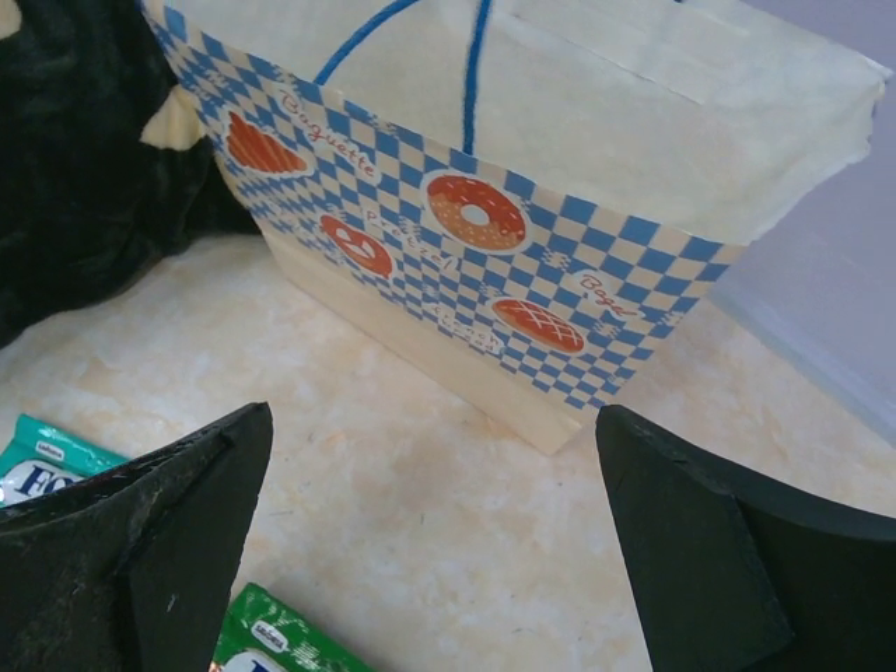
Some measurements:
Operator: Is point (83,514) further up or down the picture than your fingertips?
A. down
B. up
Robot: A.
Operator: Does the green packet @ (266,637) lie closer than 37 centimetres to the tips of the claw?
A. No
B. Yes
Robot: B.
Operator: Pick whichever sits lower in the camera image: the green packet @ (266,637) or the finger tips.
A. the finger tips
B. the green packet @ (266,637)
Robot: B.
